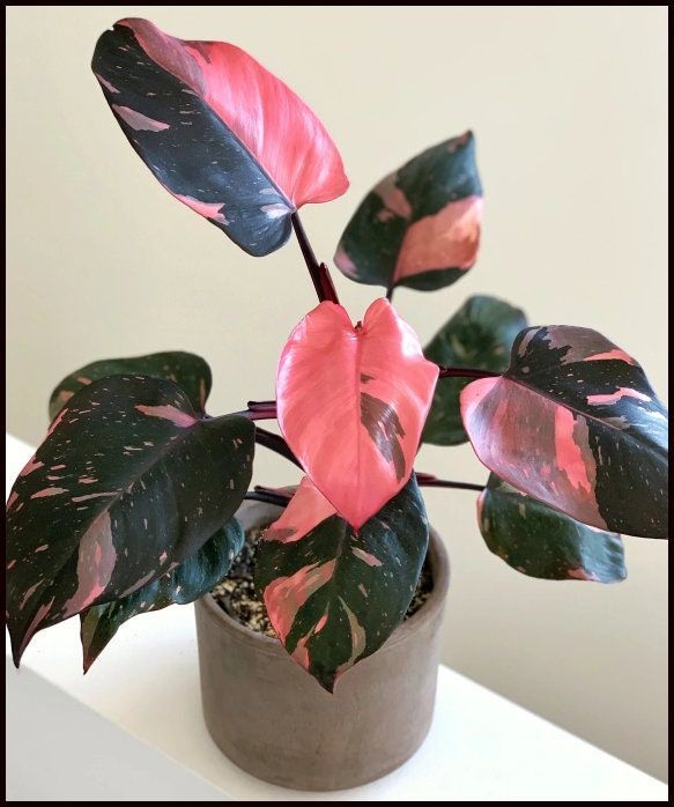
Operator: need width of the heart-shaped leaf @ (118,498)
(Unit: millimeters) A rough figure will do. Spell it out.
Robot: eighty-six millimetres
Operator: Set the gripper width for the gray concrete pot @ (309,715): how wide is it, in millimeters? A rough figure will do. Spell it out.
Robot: one hundred thirty-one millimetres
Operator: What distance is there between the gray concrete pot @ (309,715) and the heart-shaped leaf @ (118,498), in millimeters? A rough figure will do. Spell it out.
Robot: two hundred three millimetres
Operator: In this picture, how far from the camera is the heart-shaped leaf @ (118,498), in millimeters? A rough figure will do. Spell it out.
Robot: six hundred twenty-four millimetres
